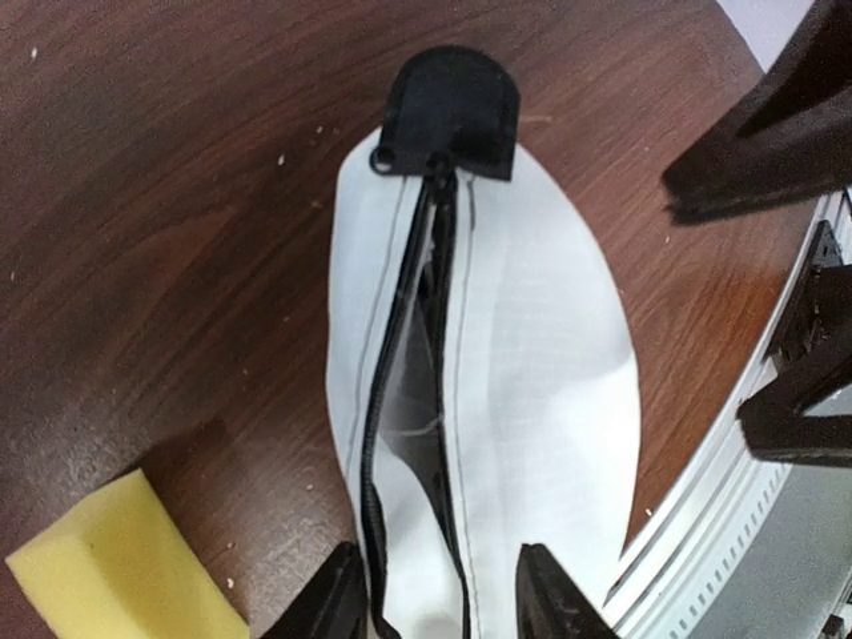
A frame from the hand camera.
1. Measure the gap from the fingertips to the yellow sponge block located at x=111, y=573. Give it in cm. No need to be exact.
10 centimetres
